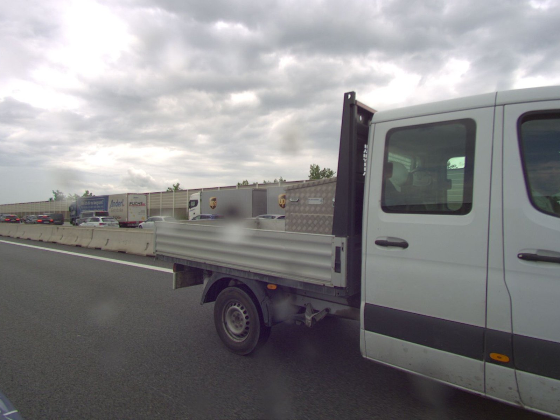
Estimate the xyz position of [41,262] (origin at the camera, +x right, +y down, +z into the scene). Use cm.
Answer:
(-763, 163, 1072)

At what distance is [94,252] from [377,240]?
13.6 meters

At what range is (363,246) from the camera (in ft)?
9.14

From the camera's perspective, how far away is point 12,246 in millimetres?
16226

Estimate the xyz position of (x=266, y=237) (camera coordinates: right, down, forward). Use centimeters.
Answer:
(-13, 25, 335)

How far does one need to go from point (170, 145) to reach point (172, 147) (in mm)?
203

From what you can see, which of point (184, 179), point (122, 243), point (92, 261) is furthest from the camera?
point (122, 243)

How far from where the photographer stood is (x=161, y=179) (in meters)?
4.37

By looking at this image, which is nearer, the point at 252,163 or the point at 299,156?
the point at 299,156

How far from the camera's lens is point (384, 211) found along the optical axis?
2702mm

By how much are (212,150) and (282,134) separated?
3.09 ft

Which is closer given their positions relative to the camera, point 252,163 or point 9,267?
point 252,163

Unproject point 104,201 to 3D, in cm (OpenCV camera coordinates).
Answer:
(-2176, -110, 4209)

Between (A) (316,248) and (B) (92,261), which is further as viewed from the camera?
(B) (92,261)

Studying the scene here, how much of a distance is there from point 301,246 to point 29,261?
11.7 metres

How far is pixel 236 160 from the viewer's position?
3.72m

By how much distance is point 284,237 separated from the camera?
3.26m

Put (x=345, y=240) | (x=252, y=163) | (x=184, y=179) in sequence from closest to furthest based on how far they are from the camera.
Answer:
(x=345, y=240) → (x=252, y=163) → (x=184, y=179)

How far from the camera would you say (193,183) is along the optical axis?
4.11 metres

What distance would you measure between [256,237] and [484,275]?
1.92m

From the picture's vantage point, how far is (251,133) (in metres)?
3.44

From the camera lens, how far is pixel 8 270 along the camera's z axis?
925 cm

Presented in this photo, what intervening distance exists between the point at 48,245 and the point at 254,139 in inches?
694
